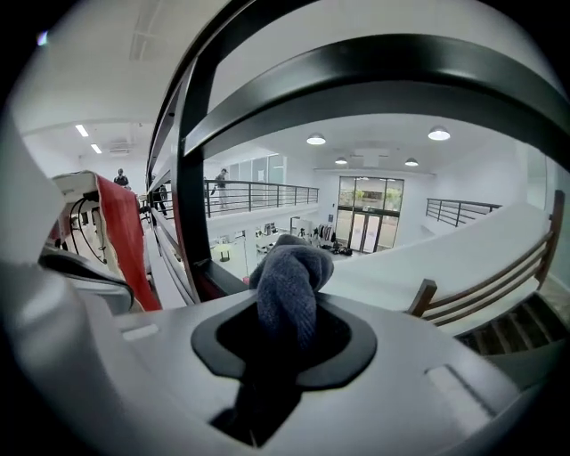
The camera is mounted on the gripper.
1. Any idea how far pixel x=389, y=257 is from pixel x=282, y=212 in metres? Just the number.
3.82
2. What is the distance between the camera and pixel x=282, y=212 in metres? Just the number.
4.74
3. distance from pixel x=295, y=165 to pixel x=388, y=139 in metres? Just the number.
3.95
